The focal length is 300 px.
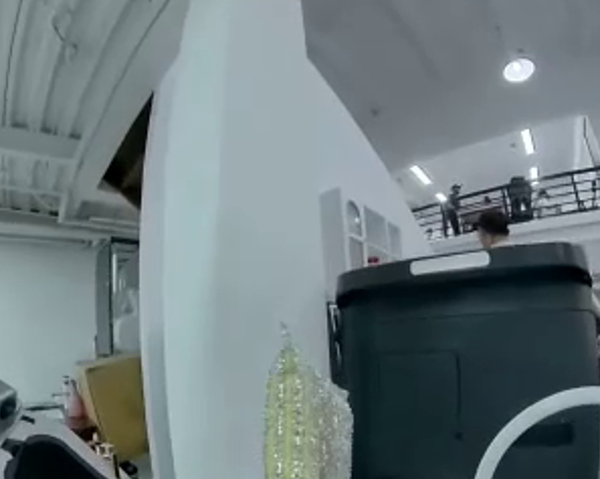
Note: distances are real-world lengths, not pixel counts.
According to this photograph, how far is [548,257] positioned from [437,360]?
252mm

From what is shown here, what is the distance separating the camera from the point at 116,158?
2.392m

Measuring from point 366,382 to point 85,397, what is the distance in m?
1.303

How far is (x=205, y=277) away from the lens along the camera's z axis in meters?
0.437

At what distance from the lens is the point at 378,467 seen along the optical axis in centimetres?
47.4

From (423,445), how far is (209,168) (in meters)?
0.607

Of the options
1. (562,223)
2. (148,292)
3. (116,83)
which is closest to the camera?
(148,292)

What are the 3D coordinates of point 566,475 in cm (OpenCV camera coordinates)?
(46.1, 35.0, 31.1)

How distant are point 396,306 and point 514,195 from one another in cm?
604.1

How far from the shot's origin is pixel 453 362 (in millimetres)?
470

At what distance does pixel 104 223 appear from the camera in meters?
3.109

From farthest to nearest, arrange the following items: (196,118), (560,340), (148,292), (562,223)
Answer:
(562,223)
(148,292)
(196,118)
(560,340)

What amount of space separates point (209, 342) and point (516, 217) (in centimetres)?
623.4

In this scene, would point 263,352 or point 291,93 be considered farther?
point 291,93

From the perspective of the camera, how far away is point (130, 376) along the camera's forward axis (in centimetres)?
118.1

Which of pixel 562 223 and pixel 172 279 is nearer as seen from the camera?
pixel 172 279

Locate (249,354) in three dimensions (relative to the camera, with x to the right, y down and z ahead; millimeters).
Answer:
(-74, 164, 417)

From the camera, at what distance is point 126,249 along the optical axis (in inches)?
81.59

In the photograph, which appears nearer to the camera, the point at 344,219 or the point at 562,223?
the point at 344,219

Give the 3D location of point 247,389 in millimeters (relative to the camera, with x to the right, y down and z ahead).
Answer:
(-77, 210, 396)

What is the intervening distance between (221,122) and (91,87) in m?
2.043

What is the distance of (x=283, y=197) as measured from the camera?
1.856 ft

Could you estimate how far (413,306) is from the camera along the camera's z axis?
0.536 meters
